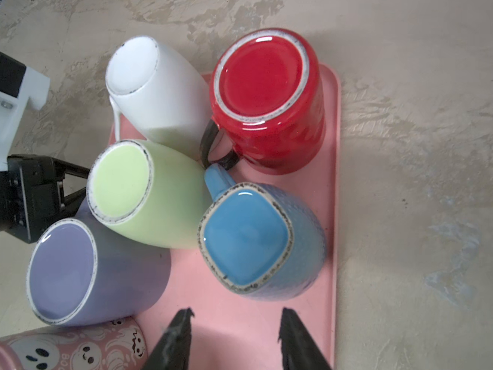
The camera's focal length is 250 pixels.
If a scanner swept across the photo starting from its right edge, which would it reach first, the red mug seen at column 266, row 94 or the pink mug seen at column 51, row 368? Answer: the red mug
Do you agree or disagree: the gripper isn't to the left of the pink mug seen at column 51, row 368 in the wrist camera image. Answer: agree
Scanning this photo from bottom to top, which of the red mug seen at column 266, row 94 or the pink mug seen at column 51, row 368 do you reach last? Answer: the red mug
